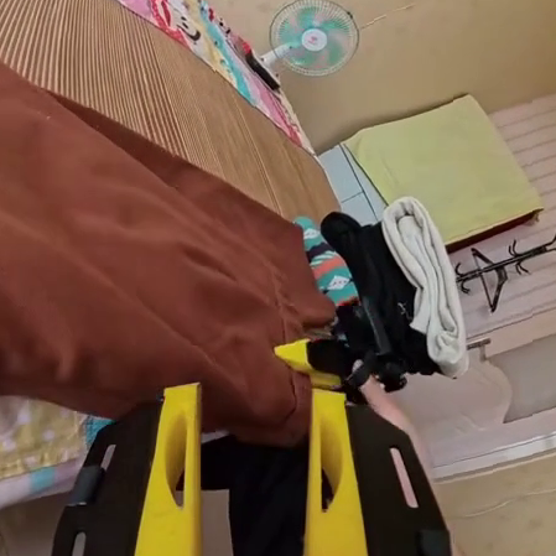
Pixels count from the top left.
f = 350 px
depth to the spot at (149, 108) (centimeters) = 57.3
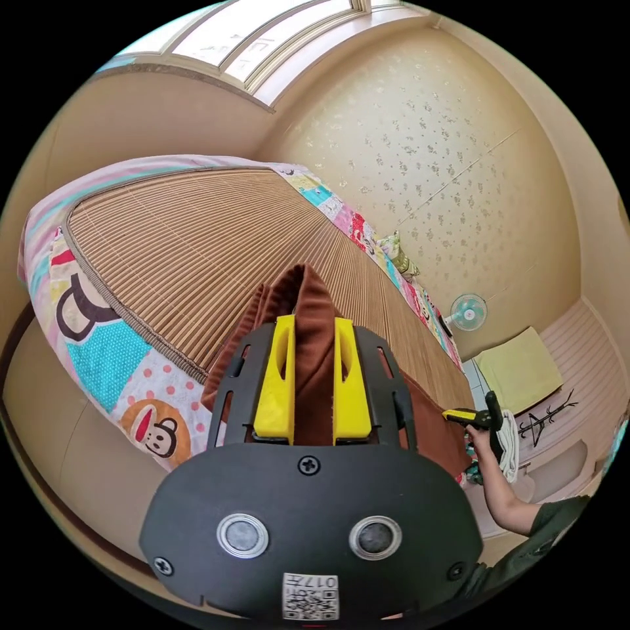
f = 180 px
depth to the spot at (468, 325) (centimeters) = 162.7
